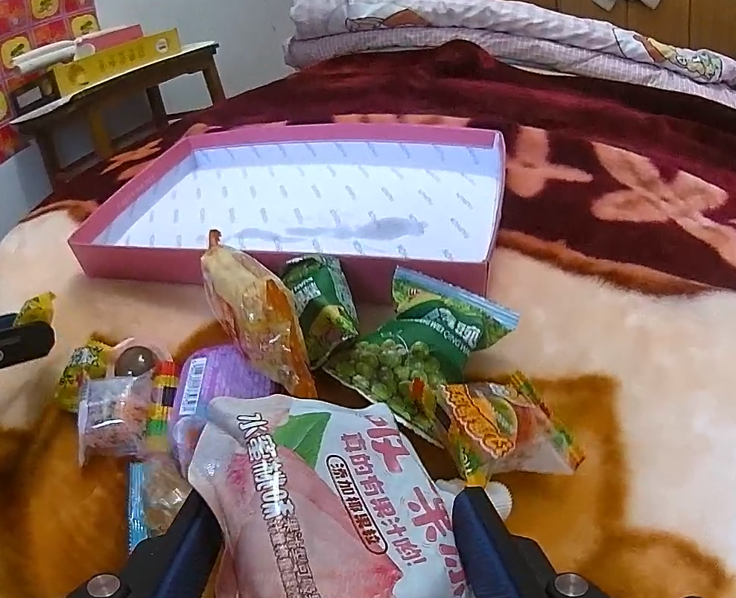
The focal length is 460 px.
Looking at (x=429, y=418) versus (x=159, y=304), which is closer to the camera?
(x=429, y=418)

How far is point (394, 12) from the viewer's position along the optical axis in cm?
98.9

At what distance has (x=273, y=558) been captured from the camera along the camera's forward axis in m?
0.083

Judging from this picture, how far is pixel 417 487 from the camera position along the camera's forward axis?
0.111m

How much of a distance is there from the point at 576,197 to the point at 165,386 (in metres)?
0.295

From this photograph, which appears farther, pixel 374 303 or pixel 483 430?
pixel 374 303

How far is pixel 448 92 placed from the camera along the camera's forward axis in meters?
0.588

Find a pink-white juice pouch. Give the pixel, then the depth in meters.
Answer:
(333, 510), 0.096 meters

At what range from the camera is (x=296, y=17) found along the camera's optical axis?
1.052 m

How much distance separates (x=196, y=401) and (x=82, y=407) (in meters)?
0.056

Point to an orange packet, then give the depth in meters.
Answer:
(258,324), 0.165 meters

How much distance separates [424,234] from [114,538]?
0.232 m

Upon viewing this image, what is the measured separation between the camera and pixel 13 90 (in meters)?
1.036

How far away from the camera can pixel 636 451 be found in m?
0.158

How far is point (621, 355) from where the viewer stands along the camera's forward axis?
196mm

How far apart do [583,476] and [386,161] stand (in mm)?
281

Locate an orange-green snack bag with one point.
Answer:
[504,428]

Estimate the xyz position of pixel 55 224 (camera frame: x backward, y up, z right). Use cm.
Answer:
(-38.7, 9.0, -31.4)

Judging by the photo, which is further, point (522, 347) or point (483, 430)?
point (522, 347)

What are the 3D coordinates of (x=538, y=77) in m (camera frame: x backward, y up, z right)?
(-0.729, 0.415, 0.309)
